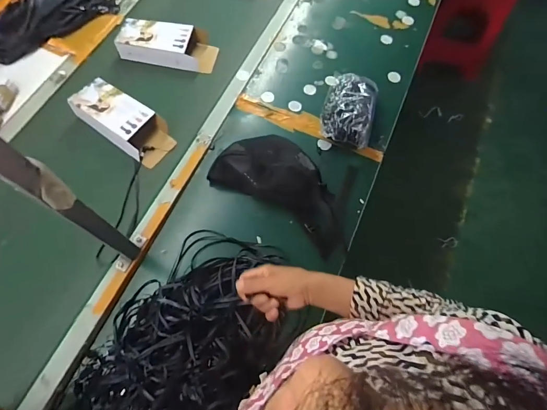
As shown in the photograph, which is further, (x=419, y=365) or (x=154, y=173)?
(x=154, y=173)

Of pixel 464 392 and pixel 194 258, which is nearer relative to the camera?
pixel 464 392

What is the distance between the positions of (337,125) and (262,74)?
0.28 meters

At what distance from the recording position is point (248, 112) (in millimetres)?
845

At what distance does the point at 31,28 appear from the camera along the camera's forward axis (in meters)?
0.90

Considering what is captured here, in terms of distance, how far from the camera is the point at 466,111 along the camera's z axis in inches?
63.55

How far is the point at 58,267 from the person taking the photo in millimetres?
745

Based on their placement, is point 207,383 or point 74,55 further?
point 74,55

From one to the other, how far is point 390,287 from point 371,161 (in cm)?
42.3

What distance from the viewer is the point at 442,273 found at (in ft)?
4.99

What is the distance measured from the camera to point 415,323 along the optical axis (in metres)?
0.29

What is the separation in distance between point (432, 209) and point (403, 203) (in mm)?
160

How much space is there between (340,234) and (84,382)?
22.38 inches

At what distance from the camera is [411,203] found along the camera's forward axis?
5.456 ft

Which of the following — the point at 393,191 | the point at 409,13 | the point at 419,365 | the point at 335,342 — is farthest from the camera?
the point at 393,191

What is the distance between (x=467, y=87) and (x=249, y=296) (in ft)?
5.41

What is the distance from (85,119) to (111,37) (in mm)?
263

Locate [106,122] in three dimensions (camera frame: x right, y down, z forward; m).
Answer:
(-0.387, -0.191, 0.767)

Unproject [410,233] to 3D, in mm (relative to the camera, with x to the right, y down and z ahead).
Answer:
(691, 144, 1670)

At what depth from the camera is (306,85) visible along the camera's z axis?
2.937ft

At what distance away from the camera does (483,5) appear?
4.983 feet

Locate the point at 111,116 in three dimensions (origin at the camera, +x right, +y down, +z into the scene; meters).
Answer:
(-0.380, -0.209, 0.776)

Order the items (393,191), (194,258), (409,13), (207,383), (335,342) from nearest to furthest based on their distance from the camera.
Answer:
(335,342)
(207,383)
(194,258)
(409,13)
(393,191)
